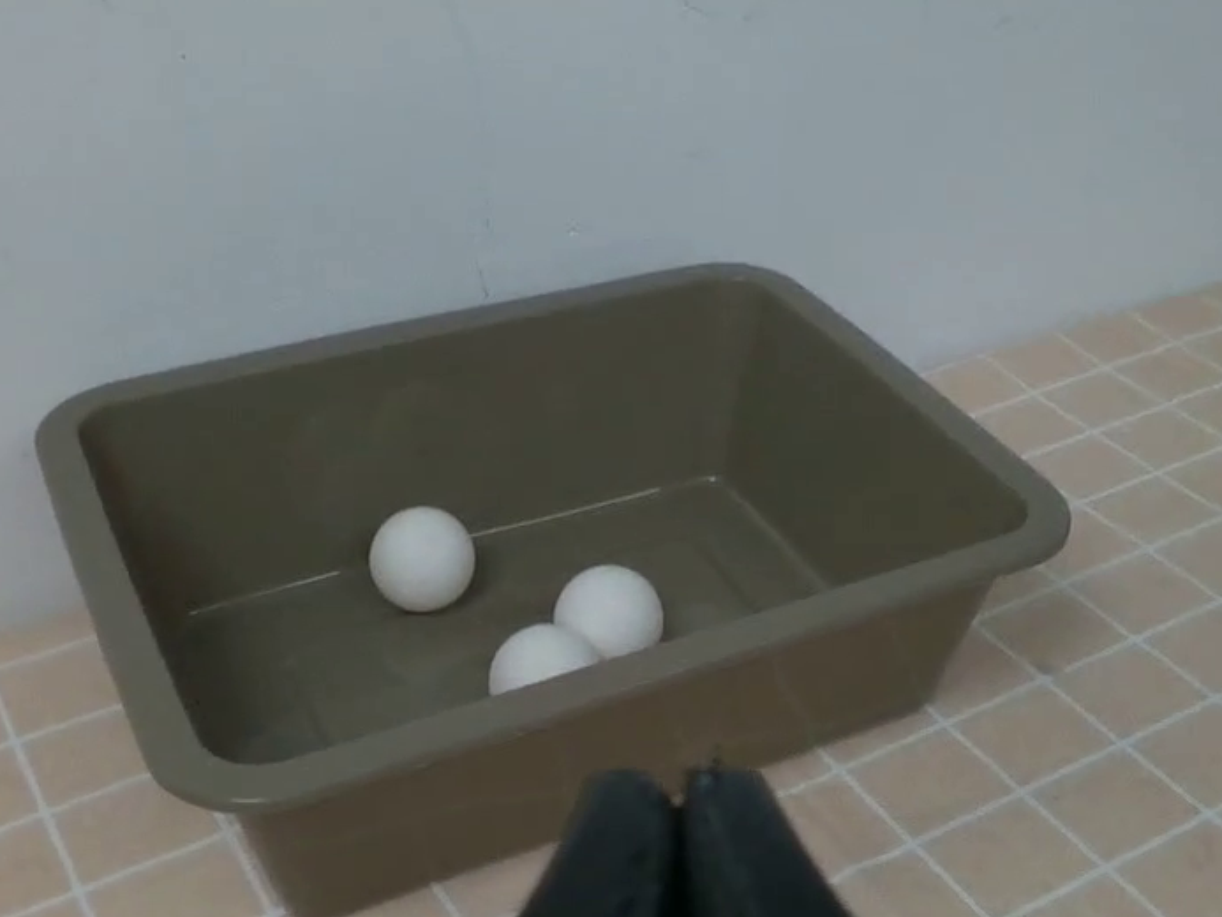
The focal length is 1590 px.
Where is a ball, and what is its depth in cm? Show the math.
Pixel: (420, 545)
Opposite edges: (385, 522), (460, 597)
Size in pixels = √((460 − 385)² + (597 − 522)²) = 106 px
True size ≈ 4.0 cm
Depth = focal length × true size / size in pixels = 1590 × 4.0 / 106 = 60.0 cm
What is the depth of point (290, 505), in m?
0.62
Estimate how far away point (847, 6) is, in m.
0.66
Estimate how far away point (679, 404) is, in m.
0.68
